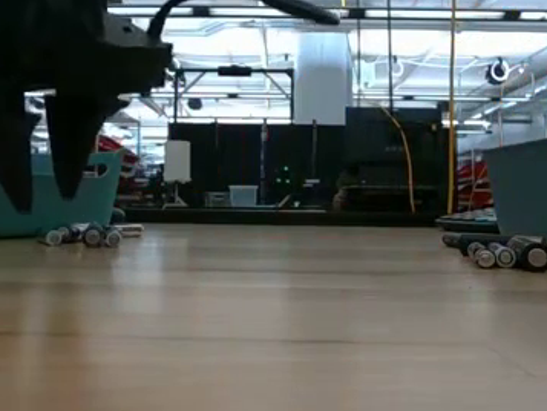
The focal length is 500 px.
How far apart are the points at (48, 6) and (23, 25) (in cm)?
1.6
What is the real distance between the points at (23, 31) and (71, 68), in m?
0.036
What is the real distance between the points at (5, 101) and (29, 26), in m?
0.043
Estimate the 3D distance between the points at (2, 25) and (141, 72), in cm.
8.4
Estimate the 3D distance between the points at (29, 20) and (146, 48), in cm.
6.4
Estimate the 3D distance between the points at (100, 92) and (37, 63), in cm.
4.4
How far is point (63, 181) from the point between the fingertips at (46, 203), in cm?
2.0
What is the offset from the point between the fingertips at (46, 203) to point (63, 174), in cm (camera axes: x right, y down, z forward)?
0.6, -1.9, 1.2
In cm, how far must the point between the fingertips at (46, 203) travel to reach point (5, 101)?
8.8
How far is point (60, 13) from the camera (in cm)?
26.8
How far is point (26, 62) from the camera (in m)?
0.275
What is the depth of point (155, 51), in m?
0.277
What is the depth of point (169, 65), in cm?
29.7
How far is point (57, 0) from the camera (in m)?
0.278
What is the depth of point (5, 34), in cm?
28.2
